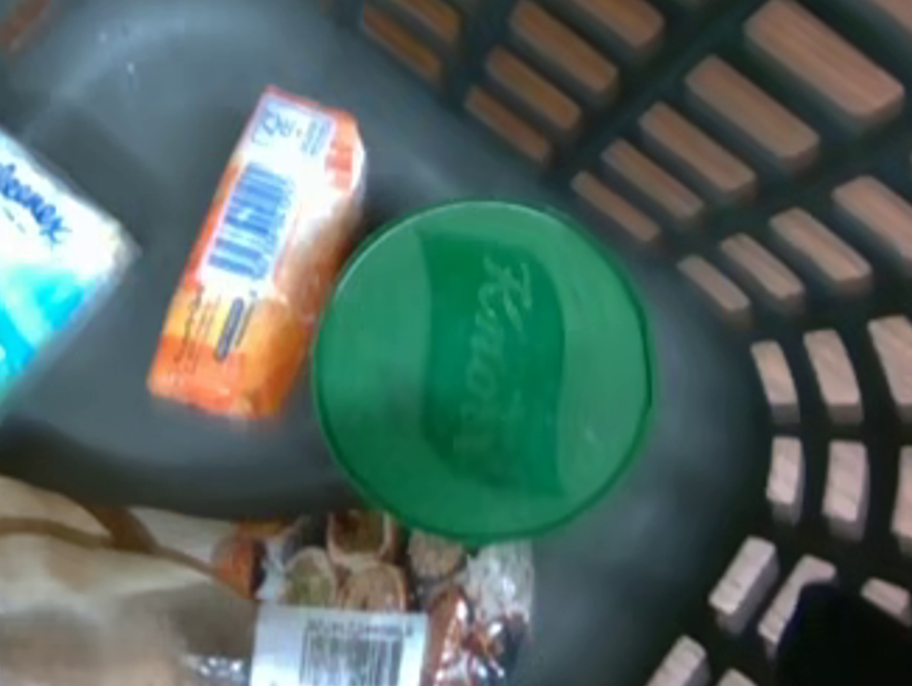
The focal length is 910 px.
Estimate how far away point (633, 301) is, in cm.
17.1
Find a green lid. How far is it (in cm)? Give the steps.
Pixel: (485, 368)
Endpoints: (314, 371), (653, 371)
Size in pixels = 653 − 314 = 339 px
Physical size ≈ 6.3 cm
Depth = focal length × physical size / size in pixels = 910 × 6.3 / 339 = 16.9 cm
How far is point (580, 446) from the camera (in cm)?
16.8
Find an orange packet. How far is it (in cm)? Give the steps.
Pixel: (281, 225)
Endpoints: (206, 409), (325, 110)
Size in pixels = √((325 − 206)² + (409 − 110)²) = 322 px
Physical size ≈ 7.2 cm
Depth = focal length × physical size / size in pixels = 910 × 7.2 / 322 = 20.3 cm
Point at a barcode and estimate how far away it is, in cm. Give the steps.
Pixel: (348, 656)
Endpoints: (304, 654), (402, 661)
Size in pixels = √((402 − 304)² + (661 − 654)²) = 98 px
Physical size ≈ 2.3 cm
Depth = focal length × physical size / size in pixels = 910 × 2.3 / 98 = 21.4 cm
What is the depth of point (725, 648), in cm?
21.4
